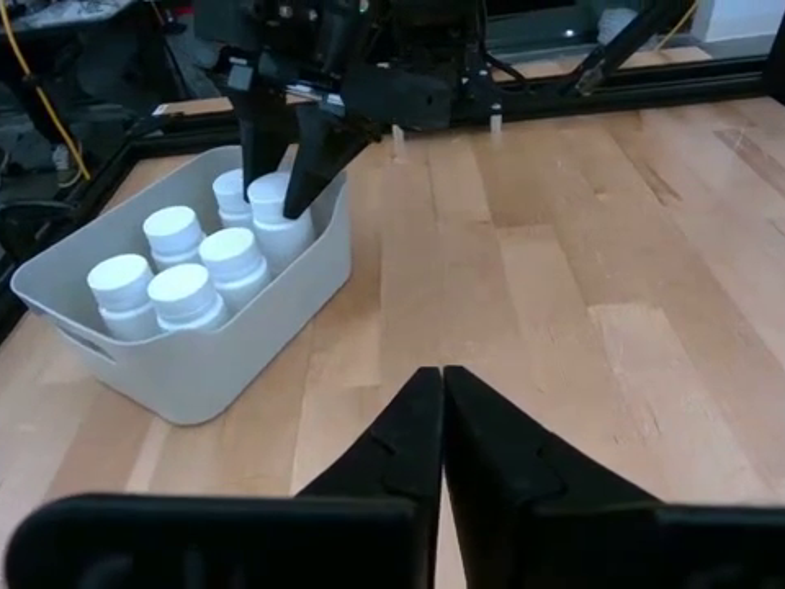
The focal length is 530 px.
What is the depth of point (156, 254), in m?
0.352
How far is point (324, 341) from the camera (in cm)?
36.0
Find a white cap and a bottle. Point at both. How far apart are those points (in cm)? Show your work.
White cap: pixel (121, 275), depth ≈ 31.9 cm
Bottle: pixel (183, 295), depth ≈ 29.8 cm
Gap across the image ≈ 4.7 cm
Depth gap = 31.9 - 29.8 = 2.1 cm
Distance = sqrt(gap across the image^2 + depth gap^2) = sqrt(4.7^2 + 2.1^2) = 5.1 cm
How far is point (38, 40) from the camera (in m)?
1.700
